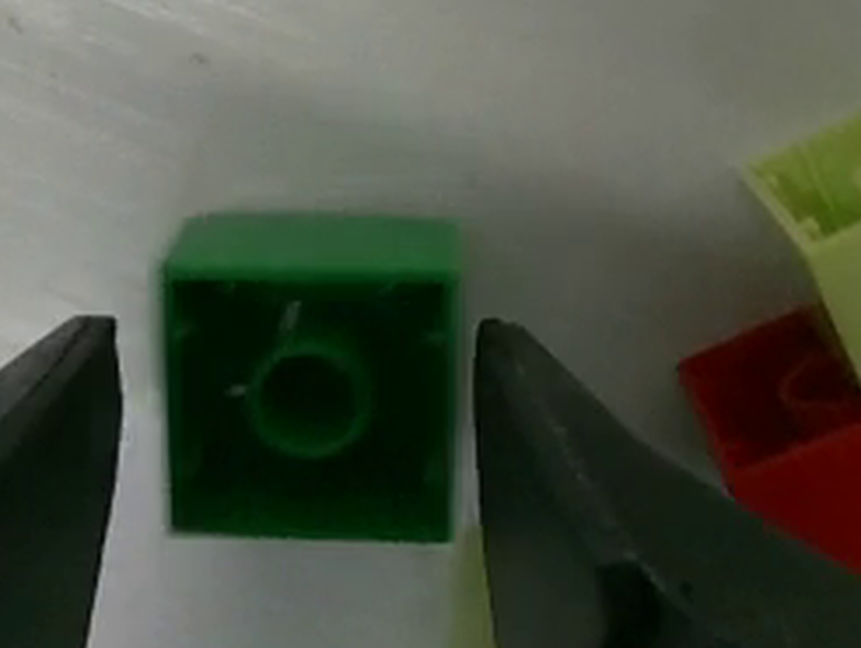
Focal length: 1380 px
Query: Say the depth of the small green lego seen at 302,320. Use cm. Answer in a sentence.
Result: The small green lego seen at 302,320 has a depth from the camera of 14 centimetres.
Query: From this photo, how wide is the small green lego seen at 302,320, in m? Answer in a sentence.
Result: The small green lego seen at 302,320 has a width of 0.03 metres.
